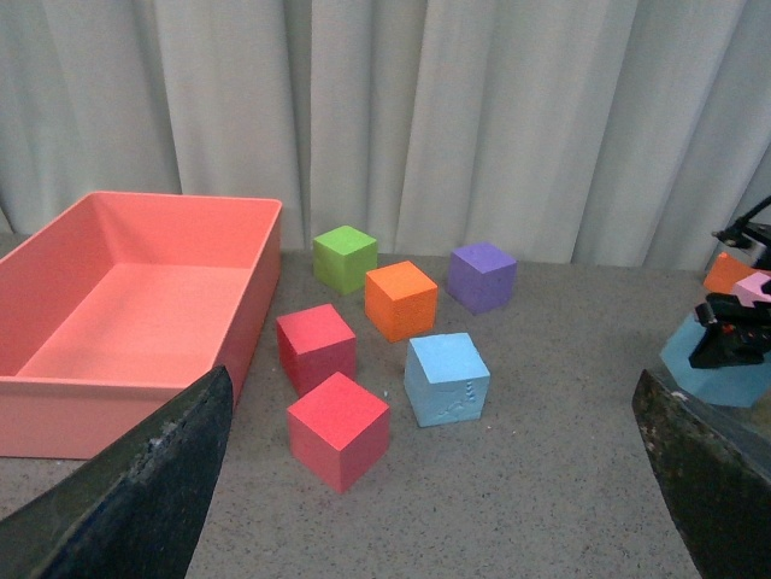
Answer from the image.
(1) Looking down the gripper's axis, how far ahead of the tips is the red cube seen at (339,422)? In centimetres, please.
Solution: 19.7
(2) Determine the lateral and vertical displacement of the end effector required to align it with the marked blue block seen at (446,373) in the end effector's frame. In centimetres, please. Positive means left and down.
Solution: (-4.5, 20.6)
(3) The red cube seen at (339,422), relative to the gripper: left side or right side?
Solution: left
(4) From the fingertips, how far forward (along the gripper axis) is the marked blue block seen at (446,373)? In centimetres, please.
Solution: 25.7
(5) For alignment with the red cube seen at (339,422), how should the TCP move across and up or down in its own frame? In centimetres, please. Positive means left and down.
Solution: (4.6, 20.6)
